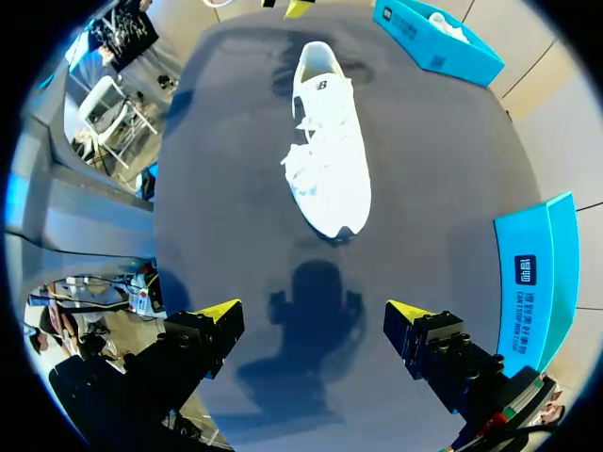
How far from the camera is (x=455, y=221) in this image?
276mm

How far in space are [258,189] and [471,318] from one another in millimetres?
436

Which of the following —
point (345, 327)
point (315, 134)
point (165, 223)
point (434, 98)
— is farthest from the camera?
point (434, 98)

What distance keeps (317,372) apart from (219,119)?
18.78 inches

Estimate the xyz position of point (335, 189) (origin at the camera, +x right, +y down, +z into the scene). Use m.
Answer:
(0.023, -0.047, 0.218)

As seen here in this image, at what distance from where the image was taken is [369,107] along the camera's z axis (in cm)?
30.4

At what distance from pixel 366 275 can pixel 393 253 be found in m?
0.052

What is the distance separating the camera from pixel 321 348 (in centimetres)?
25.6

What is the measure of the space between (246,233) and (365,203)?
0.560 ft

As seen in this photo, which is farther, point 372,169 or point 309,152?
point 372,169

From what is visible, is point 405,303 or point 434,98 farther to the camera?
point 434,98

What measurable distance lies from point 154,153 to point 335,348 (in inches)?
71.80

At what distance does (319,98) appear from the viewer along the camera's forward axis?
0.687ft

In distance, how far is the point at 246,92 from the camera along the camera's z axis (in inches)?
12.32

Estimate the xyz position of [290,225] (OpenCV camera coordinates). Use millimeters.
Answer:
(-34, -8, 279)

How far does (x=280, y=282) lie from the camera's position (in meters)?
0.269

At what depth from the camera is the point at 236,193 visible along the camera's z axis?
0.286m

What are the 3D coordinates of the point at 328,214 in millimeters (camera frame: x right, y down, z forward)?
(15, -20, 223)

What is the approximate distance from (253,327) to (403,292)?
22.9cm

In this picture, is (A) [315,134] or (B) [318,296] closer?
(A) [315,134]

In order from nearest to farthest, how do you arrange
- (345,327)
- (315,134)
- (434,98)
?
(315,134)
(345,327)
(434,98)

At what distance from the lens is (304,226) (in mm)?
278

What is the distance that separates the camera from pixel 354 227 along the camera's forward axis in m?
0.223
